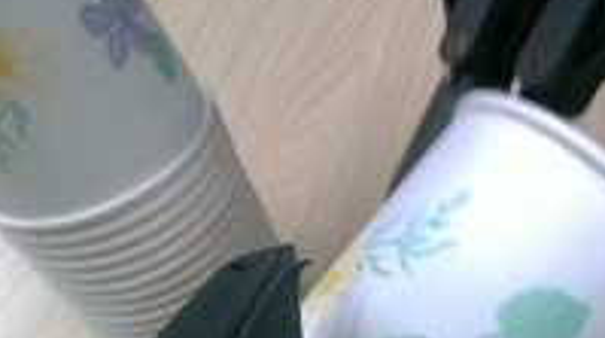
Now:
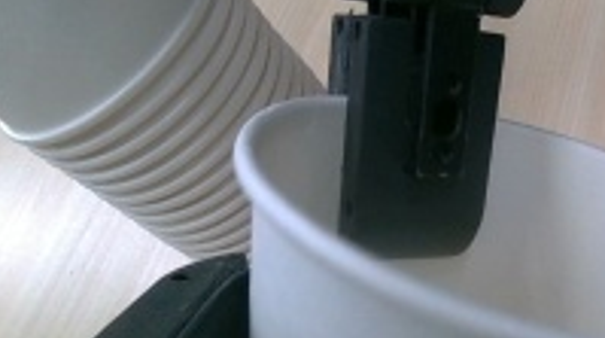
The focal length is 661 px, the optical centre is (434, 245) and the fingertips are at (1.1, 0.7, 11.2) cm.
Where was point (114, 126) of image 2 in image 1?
[105, 224]
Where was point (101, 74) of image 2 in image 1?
[105, 181]
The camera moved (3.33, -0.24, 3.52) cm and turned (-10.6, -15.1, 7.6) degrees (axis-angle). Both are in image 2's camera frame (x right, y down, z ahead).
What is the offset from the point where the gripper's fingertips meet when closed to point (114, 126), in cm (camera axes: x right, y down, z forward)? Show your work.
Same point in image 1: (105, 224)
Lens distortion: small
Corrected for the turn = (105, 224) rotated by (10.6, 15.1, -7.6) degrees = (290, 137)
Parallax in x = 290 - 114 = 176 px
Pixels from centre = 290 - 434 = -144 px
Depth = (focal length * move right - pixels from centre * move ahead) / parallax = (661 * 3.33 - (-144) * 3.52) / 176 = (2201.13 - (-506.88)) / 176 = 2708.01 / 176 = 15.4 cm
Right of the camera = (x - centre x) * depth / focal length = (114 - 434) * 15.4 / 661 = -7.5 cm
Down from the camera = (y - centre y) * depth / focal length = (126 - 245) * 15.4 / 661 = -2.8 cm
From the fingertips = (right, down, depth) - fingertips = (-7.5, -2.8, 15.4) - (1.1, 0.7, 11.2) = (-8.6, -3.5, 4.2) cm
Between the fingers? no
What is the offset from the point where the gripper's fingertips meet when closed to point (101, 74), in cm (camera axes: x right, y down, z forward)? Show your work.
Same point in image 1: (105, 181)
Lens distortion: small
Corrected for the turn = (105, 181) rotated by (10.6, 15.1, -7.6) degrees = (282, 96)
Parallax in x = 282 - 101 = 181 px
Pixels from centre = 282 - 434 = -152 px
Depth = (focal length * move right - pixels from centre * move ahead) / parallax = (661 * 3.33 - (-152) * 3.52) / 181 = (2201.13 - (-535.04)) / 181 = 2736.17 / 181 = 15.1 cm
Right of the camera = (x - centre x) * depth / focal length = (101 - 434) * 15.1 / 661 = -7.6 cm
Down from the camera = (y - centre y) * depth / focal length = (74 - 245) * 15.1 / 661 = -3.9 cm
From the fingertips = (right, down, depth) - fingertips = (-7.6, -3.9, 15.1) - (1.1, 0.7, 11.2) = (-8.7, -4.6, 3.9) cm
Between the fingers? no
